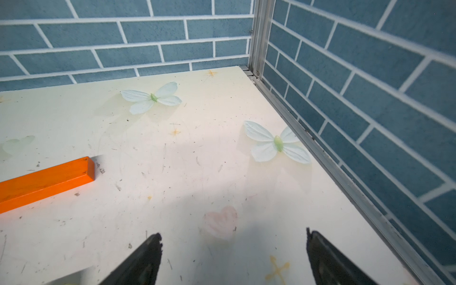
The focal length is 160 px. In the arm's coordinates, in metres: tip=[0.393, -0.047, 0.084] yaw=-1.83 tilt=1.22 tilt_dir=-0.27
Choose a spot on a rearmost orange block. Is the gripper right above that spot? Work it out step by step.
Rearmost orange block: at (46, 182)
Where the gripper would land: (228, 264)
Gap right in the picture: about -0.196 m
Gap up in the picture: about 0.062 m
Picture right, in the arm's axes = (cos(yaw), sin(yaw)) = (cos(-1.83), sin(-1.83)) = (-0.256, -0.967)
Picture up, in the arm's axes = (-sin(yaw), cos(yaw)) = (0.967, -0.256)
Move = gap right * picture right + gap up * picture up = -0.196 * (-0.256, -0.967) + 0.062 * (0.967, -0.256) = (0.110, 0.174) m
Target = tip + move = (0.393, -0.047) + (0.110, 0.174) = (0.503, 0.127) m
Distance to move = sqrt(0.110^2 + 0.174^2) = 0.206 m
Lined up (within 0.02 m)? 0.206 >= 0.02, so no
